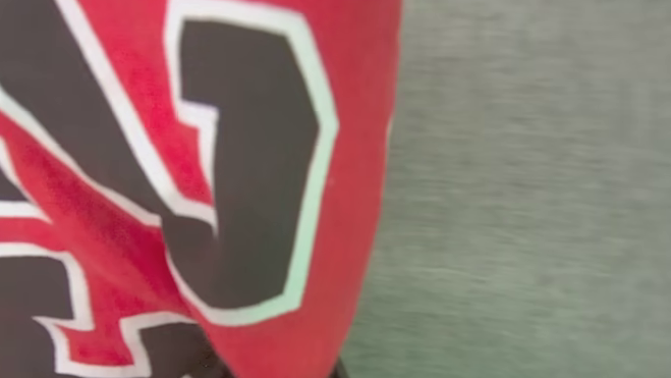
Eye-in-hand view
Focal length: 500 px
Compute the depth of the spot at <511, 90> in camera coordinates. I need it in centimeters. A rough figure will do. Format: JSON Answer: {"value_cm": 15}
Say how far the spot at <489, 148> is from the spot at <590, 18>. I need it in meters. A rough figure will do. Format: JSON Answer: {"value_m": 0.05}
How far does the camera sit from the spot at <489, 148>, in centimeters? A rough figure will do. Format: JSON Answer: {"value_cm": 14}
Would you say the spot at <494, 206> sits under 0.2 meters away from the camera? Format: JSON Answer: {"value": true}
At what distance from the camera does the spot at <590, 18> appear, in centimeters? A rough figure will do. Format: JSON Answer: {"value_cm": 16}
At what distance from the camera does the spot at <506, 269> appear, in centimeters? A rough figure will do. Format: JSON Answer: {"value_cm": 13}
